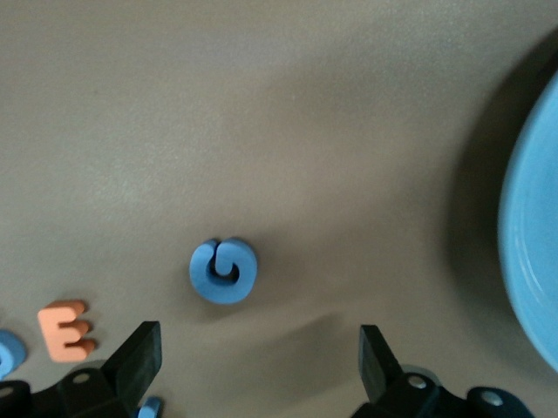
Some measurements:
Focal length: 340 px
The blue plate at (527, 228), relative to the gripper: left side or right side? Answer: right
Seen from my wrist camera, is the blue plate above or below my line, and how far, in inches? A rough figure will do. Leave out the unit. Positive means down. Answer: -2
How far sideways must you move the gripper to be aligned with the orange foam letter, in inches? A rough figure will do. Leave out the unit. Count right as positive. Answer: -4
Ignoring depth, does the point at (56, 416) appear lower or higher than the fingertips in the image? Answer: lower
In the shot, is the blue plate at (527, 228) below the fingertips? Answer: no
